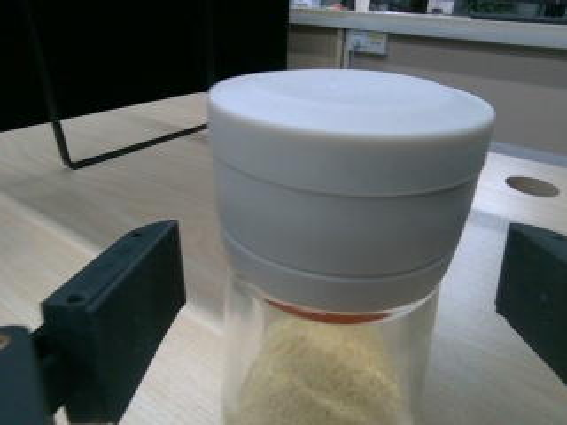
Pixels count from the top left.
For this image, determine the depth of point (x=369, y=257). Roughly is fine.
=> Roughly 0.07 meters from the viewpoint.
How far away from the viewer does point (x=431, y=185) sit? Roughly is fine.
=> It's about 0.07 meters away.
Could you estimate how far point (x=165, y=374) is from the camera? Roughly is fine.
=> 0.19 meters.
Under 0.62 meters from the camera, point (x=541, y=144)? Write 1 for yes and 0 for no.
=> 0
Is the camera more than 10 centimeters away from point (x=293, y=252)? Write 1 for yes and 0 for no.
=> 0
